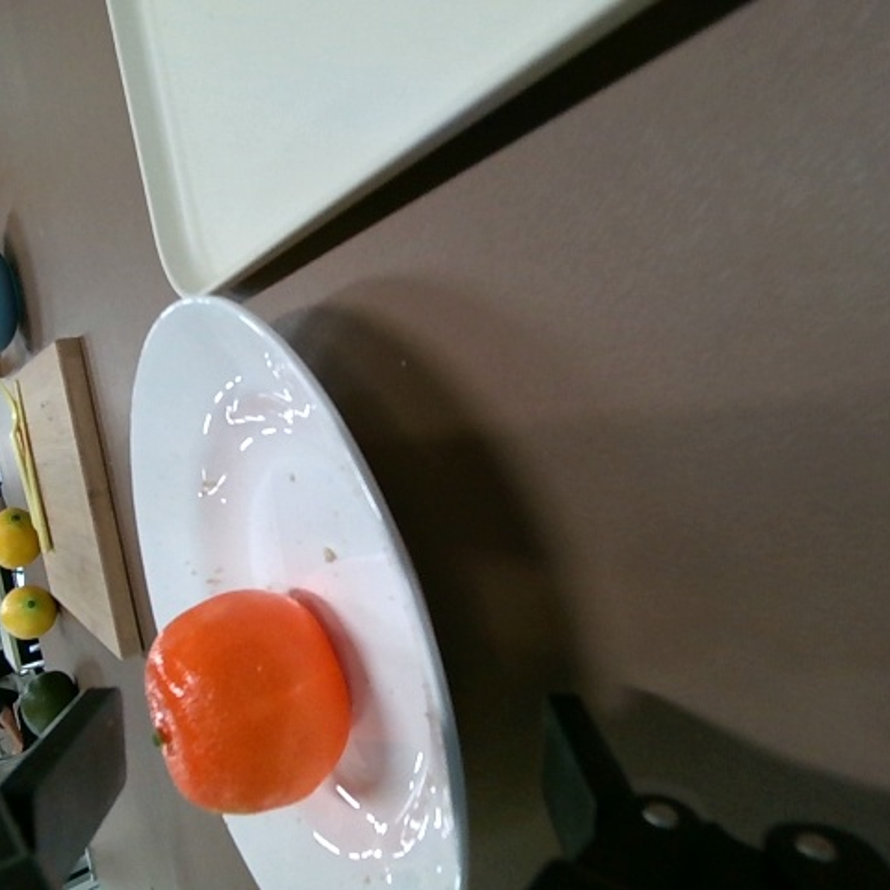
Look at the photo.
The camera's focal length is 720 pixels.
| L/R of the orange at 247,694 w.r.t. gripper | left |
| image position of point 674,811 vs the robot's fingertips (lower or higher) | lower |
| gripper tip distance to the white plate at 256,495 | 4.8 in |
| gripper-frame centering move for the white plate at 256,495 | left by 1.5 in, then up by 1.1 in |
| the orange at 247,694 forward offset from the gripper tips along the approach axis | 1.9 in |
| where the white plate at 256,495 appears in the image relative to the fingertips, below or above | above |
